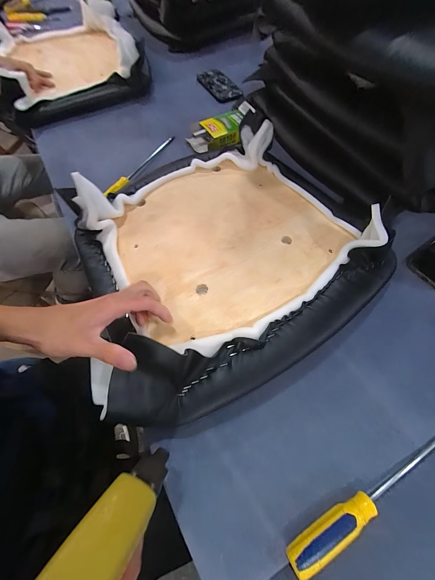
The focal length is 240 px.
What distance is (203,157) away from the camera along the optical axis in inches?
20.22

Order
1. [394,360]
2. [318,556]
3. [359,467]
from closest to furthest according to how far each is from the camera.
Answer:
[318,556] < [359,467] < [394,360]

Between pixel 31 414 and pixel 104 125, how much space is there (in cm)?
70.1

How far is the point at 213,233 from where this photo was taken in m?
0.423

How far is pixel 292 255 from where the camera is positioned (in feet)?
1.330

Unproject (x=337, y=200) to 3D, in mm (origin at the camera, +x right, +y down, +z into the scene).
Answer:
(251, -188, 510)

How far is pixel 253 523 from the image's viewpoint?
0.286m

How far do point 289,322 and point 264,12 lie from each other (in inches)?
23.54

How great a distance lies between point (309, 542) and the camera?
0.871 ft

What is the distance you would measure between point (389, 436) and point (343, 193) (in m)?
0.442

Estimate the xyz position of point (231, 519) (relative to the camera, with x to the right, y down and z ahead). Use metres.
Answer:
(0.017, 0.272, 0.287)

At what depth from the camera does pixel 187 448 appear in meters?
0.324

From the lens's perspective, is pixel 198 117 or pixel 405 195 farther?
pixel 198 117

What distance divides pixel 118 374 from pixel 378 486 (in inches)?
13.68

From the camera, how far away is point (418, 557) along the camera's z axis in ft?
0.889

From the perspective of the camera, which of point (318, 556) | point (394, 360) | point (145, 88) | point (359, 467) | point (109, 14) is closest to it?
point (318, 556)

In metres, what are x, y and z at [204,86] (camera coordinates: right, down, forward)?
(-0.040, -0.633, 0.756)

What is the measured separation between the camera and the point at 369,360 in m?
0.368

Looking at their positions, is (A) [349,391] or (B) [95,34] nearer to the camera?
(A) [349,391]

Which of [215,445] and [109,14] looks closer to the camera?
[215,445]

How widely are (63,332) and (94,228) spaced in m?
0.213

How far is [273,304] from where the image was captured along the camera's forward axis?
0.361 meters

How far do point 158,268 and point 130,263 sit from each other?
0.171 ft
